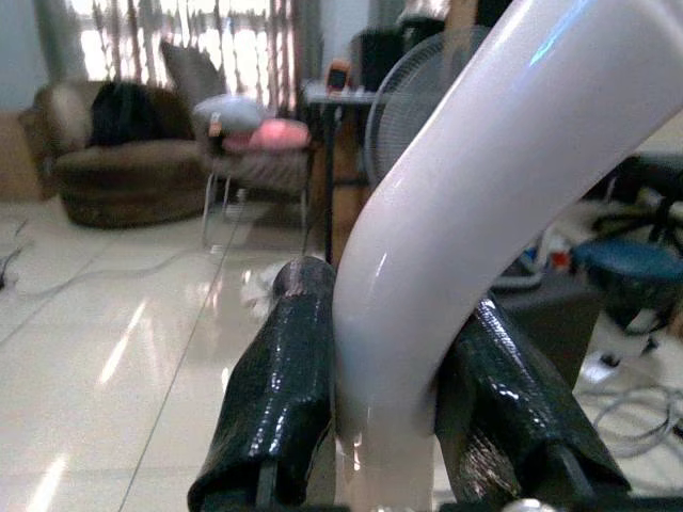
**Question:** Depth estimate for the point at <345, 467>, please.
(1) 0.08m (2) 0.05m (3) 0.03m
**Answer:** (1)

**Question:** From the point at <345, 467>, how far is the dustpan handle seen at <470, 214>?
(1) 0.17m (2) 0.06m (3) 0.10m
**Answer:** (2)

**Question:** How far into the scene is the point at <521, 227>, counting from the camera?
(1) 0.06m (2) 0.04m
**Answer:** (1)

